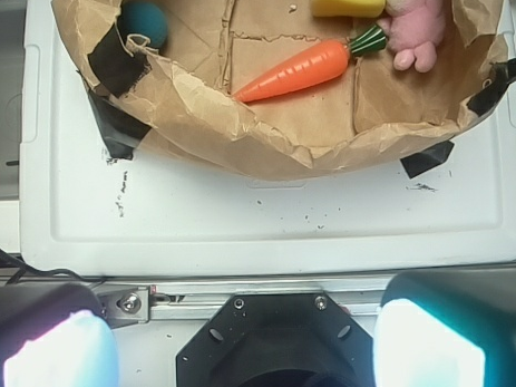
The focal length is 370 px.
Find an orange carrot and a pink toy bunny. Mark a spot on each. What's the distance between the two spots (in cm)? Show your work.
Orange carrot: at (323, 60), depth ≈ 28.0 cm
Pink toy bunny: at (412, 29), depth ≈ 27.1 cm
Gap across the image ≈ 7.0 cm
Depth gap = 28.0 − 27.1 = 0.9 cm
Straight-line distance = √(gap across the image² + depth gap²) = √(7.0² + 0.9²) = 7.1 cm
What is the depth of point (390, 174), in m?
0.293
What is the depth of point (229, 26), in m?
0.300
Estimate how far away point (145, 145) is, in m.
0.272
